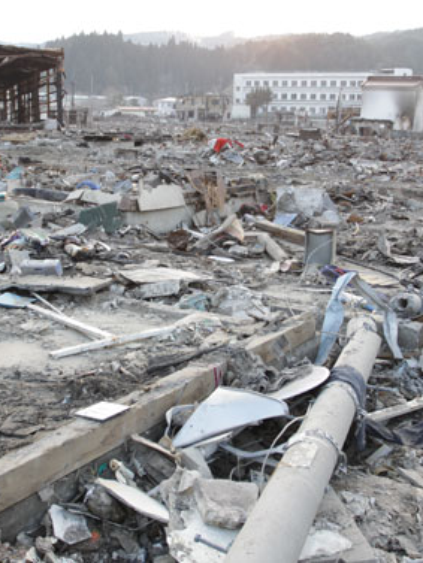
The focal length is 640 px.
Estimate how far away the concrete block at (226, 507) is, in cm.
308.4
